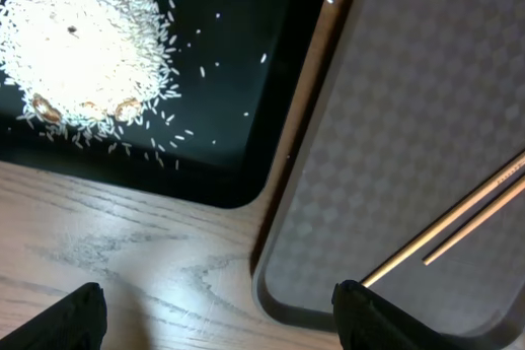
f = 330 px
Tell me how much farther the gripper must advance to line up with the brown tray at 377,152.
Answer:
Something like 0.181 m.
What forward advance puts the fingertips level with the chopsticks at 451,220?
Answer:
Around 0.180 m to go.
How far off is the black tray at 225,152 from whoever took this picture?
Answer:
Somewhere near 0.251 m.
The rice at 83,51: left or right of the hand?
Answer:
Left!
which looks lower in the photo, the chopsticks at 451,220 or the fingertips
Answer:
The fingertips are lower in the photo.
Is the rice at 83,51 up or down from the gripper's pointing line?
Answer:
In the gripper's own frame, pointing straight at the rice at 83,51 requires the gripper to move up.
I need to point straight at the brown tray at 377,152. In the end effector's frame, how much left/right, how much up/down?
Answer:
It's 0.131 m right and 0.023 m down.
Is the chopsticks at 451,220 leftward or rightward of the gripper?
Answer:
It's right for the chopsticks at 451,220.
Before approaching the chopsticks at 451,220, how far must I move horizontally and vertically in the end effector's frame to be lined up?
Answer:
The gripper should go 0.212 m right and 0.088 m down.
